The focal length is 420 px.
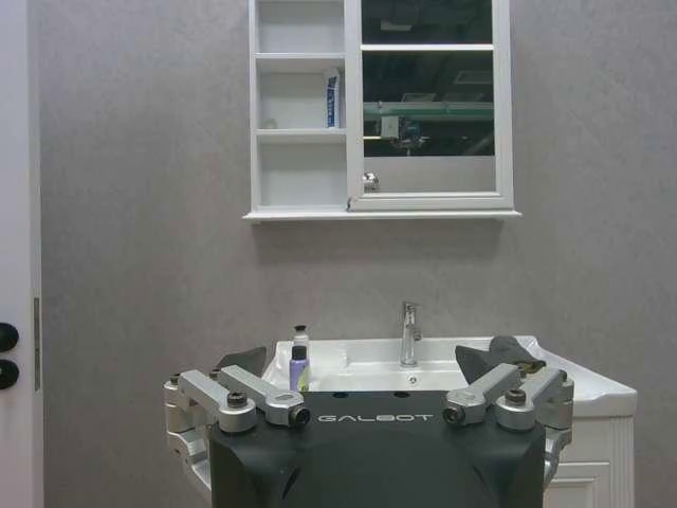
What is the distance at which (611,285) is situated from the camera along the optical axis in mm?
1268

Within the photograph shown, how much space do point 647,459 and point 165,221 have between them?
1663 millimetres

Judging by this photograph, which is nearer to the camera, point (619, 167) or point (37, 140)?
point (37, 140)

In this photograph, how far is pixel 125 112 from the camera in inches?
48.10

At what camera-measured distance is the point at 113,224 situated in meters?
1.224

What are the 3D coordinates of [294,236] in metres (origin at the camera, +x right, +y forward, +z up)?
(-0.135, 1.238, 0.065)

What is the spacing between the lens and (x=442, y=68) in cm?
116.8

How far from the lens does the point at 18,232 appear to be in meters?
0.836

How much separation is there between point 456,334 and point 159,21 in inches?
51.17

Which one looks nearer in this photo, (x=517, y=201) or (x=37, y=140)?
(x=37, y=140)

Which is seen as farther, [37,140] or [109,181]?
[109,181]

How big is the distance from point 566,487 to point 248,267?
951 mm

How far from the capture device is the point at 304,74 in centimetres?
123.6

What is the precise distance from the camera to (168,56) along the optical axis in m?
1.229

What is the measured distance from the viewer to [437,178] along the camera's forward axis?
3.880ft

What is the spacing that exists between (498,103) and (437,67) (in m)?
0.200

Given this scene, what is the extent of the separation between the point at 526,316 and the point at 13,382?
51.20 inches

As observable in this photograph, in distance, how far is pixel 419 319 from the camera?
1254 mm

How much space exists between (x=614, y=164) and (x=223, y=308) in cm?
126.4

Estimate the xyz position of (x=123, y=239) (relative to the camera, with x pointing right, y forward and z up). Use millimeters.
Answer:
(-645, 1226, 55)

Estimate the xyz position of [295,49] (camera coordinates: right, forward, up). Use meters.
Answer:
(-0.132, 1.240, 0.628)
